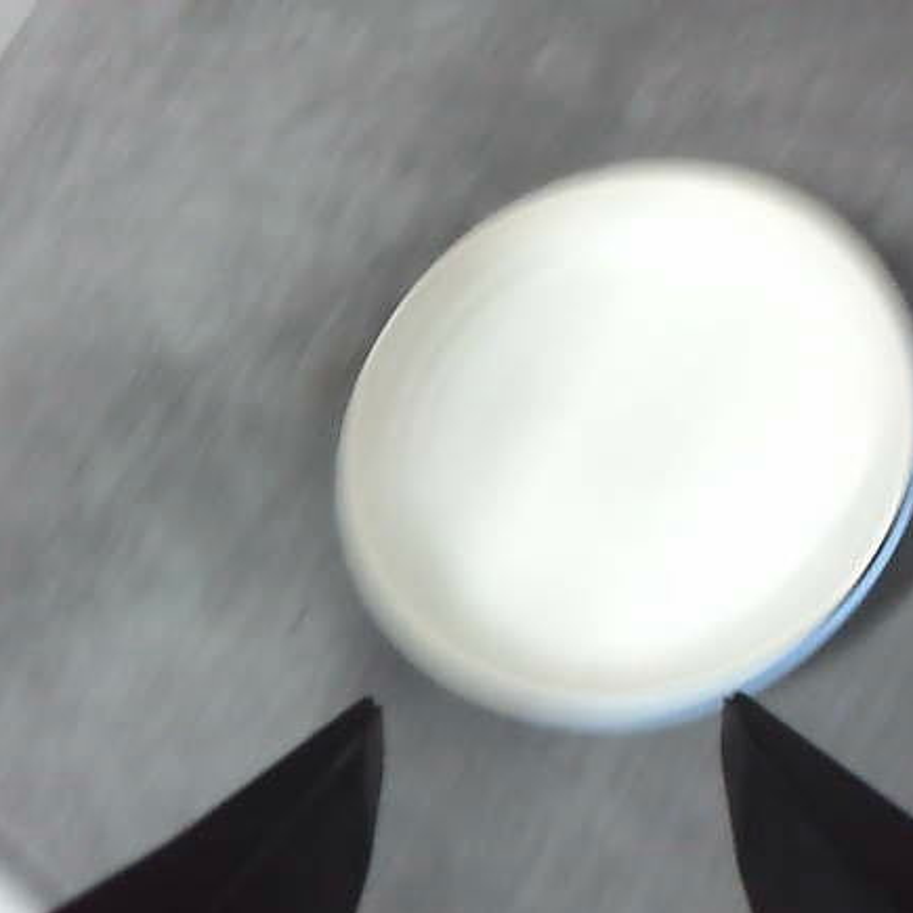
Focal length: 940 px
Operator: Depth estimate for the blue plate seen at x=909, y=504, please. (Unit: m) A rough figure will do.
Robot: 0.27
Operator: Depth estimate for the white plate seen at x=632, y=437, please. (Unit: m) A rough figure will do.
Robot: 0.34
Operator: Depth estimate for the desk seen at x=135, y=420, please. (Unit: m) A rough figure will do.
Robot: 0.47
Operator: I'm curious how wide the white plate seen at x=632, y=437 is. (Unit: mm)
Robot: 217
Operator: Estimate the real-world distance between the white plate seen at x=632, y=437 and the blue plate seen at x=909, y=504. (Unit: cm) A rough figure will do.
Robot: 10
